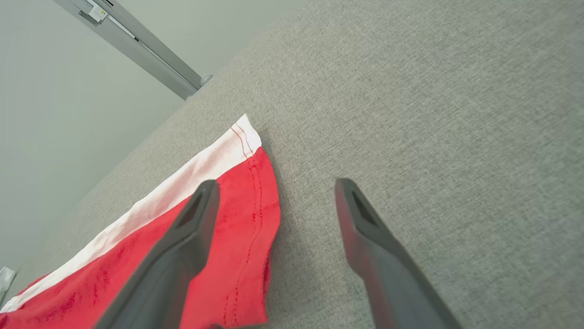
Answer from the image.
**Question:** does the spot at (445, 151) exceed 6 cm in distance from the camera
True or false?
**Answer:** true

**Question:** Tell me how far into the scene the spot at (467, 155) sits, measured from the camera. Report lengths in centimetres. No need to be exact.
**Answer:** approximately 14 cm

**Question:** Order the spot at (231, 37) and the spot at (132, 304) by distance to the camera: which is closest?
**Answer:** the spot at (132, 304)

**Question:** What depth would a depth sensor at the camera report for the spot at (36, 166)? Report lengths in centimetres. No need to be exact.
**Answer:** approximately 64 cm

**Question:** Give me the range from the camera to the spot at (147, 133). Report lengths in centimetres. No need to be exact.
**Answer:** approximately 68 cm

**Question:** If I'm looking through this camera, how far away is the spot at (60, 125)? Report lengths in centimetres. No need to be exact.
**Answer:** approximately 60 cm

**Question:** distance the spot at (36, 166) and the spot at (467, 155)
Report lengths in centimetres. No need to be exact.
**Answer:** approximately 85 cm

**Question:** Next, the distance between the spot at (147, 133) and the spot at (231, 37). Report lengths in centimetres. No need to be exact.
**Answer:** approximately 30 cm

